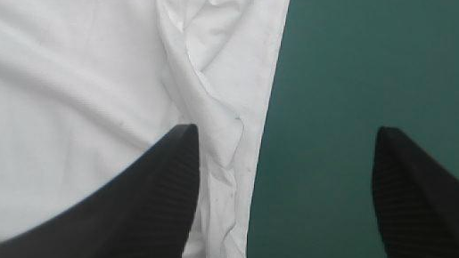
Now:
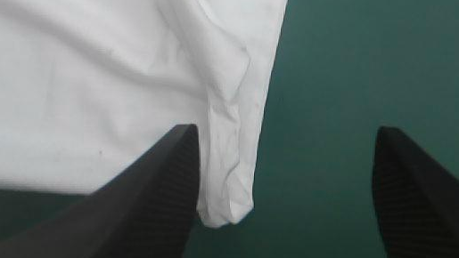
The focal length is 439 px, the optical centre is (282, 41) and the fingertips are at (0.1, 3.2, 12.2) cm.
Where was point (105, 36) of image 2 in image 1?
[116, 108]
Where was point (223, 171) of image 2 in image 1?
[221, 232]
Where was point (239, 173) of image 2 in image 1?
[234, 235]
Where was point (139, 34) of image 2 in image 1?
[146, 106]
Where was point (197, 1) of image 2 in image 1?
[197, 77]
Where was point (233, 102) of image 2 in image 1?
[229, 167]
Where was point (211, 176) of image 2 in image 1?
[211, 239]
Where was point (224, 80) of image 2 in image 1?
[221, 147]
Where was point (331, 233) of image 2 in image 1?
out of view
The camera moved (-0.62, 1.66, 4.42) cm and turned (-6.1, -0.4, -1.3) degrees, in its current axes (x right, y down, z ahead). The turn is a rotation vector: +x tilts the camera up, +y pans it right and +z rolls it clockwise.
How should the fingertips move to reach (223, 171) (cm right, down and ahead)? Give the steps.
In image 1: (221, 232)
Lens distortion: small
Corrected for the turn = (221, 232) rotated by (6.1, 0.4, 1.3) degrees = (223, 177)
Disparity in y = 177 - 171 = 6 px, too small to triangulate
Depth by eye ~ 29.1 cm
Right of the camera = (x - centre x) * depth / focal length = (223 - 282) * 29.1 / 439 = -3.9 cm
Down from the camera = (y - centre y) * depth / focal length = (171 - 41) * 29.1 / 439 = 8.6 cm
From the fingertips = (right, down, depth) - fingertips = (-3.9, 8.6, 29.1) - (0.1, 3.2, 12.2) = (-4.0, 5.4, 16.9) cm
Between the fingers? no
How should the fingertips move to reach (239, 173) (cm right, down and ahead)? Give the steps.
In image 1: (234, 235)
Lens distortion: small
Corrected for the turn = (234, 235) rotated by (6.1, 0.4, 1.3) degrees = (235, 180)
Disparity in y = 180 - 173 = 7 px, too small to triangulate
Depth by eye ~ 30.4 cm
Right of the camera = (x - centre x) * depth / focal length = (239 - 282) * 30.4 / 439 = -3.0 cm
Down from the camera = (y - centre y) * depth / focal length = (173 - 41) * 30.4 / 439 = 9.1 cm
From the fingertips = (right, down, depth) - fingertips = (-3.0, 9.1, 30.4) - (0.1, 3.2, 12.2) = (-3.1, 5.9, 18.2) cm
Between the fingers? no
